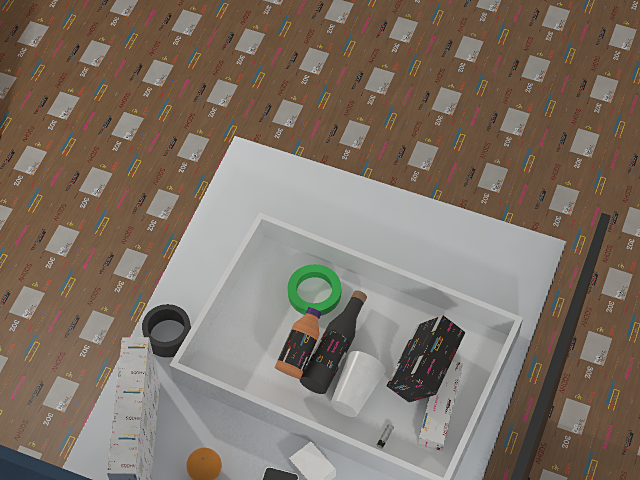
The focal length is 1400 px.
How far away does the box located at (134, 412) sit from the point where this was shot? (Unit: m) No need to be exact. 2.6 m
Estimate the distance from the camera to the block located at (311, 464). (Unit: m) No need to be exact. 2.7 m
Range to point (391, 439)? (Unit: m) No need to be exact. 2.8 m
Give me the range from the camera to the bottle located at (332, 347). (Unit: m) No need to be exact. 2.8 m
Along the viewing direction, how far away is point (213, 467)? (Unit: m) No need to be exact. 2.7 m
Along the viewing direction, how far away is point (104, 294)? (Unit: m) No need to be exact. 4.0 m
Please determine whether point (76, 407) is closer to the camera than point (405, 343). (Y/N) N
